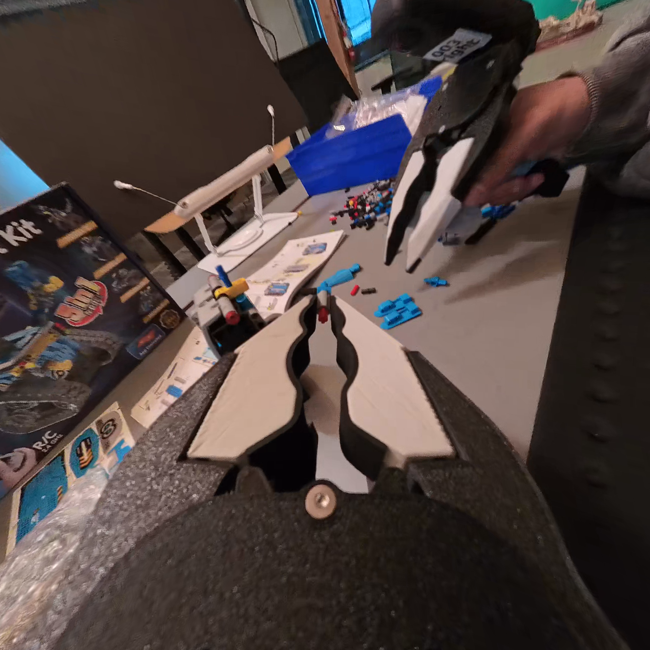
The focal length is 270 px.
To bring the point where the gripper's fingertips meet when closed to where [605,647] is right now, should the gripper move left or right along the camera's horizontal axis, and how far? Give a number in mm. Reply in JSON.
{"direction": "right", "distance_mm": 40}

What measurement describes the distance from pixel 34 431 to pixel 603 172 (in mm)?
661

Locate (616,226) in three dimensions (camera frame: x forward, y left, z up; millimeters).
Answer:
(211, -226, 76)

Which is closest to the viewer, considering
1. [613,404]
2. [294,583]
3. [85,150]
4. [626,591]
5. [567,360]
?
[294,583]

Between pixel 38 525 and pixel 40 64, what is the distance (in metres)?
0.559

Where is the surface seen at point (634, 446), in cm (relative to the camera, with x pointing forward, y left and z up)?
(12.2, -13.8, -5.4)

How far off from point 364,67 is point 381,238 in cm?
545.5

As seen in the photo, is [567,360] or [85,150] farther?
[85,150]

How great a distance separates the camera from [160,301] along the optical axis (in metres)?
0.423

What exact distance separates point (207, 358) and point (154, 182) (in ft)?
1.016

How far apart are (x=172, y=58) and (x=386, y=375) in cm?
63.0

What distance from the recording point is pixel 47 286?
12.44 inches

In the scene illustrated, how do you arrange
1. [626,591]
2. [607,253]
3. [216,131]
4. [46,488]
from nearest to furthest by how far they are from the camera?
[626,591], [607,253], [46,488], [216,131]

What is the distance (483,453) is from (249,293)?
14.63 inches

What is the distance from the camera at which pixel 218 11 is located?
473 millimetres

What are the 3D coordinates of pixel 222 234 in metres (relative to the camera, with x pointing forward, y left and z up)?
(3.034, 1.143, 1.011)

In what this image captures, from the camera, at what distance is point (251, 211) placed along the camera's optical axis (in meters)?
3.153

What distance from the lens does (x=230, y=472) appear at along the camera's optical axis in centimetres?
6.0

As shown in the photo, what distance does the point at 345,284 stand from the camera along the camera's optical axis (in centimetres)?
34.2

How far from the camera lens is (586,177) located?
288 millimetres

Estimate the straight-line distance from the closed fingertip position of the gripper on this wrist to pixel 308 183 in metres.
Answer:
0.587

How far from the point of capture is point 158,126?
431 millimetres

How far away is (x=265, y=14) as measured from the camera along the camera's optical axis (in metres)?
4.003

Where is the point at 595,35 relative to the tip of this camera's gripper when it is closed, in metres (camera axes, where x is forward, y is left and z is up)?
(0.520, -0.668, 0.701)

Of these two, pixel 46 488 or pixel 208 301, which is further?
pixel 46 488

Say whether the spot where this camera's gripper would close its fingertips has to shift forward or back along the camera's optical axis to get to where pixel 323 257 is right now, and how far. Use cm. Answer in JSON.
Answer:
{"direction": "forward", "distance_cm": 25.5}

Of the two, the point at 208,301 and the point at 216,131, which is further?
the point at 216,131
